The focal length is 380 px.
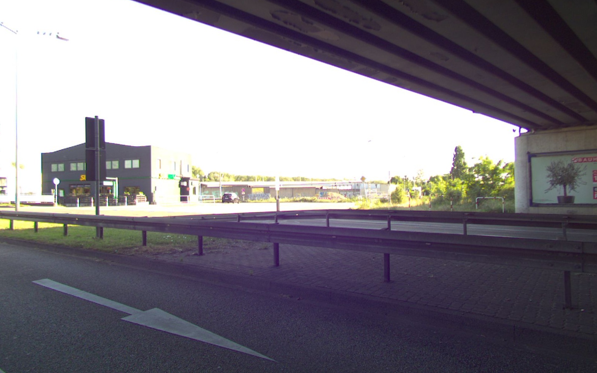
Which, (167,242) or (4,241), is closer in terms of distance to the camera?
(167,242)

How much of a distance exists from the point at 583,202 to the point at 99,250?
22.9 m

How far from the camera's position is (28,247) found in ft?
33.0

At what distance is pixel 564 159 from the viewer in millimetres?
21190

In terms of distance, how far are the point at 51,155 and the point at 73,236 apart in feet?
157

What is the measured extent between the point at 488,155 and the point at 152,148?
4266 cm

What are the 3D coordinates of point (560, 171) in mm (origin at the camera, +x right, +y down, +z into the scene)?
(13919, -751, 21283)

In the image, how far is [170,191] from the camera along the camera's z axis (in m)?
50.6

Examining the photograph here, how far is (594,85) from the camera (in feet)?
46.3

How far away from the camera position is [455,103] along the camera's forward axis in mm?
15921

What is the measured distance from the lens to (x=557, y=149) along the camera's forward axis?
2143cm

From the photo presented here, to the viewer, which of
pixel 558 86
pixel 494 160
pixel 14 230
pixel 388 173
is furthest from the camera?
pixel 494 160

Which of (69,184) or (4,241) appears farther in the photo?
(69,184)

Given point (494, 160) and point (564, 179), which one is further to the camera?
point (494, 160)

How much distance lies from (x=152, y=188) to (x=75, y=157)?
41.8 feet

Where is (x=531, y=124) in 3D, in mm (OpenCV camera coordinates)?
(12672, -3294, 21694)

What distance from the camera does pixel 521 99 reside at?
15.8 m

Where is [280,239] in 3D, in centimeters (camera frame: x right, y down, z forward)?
(-30, 82, 600)

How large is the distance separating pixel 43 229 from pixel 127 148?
3624 cm

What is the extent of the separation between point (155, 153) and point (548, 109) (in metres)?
42.0

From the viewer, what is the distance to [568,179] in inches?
830

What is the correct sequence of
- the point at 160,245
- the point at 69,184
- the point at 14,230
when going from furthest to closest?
the point at 69,184, the point at 14,230, the point at 160,245

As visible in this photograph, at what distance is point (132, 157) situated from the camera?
46.9m
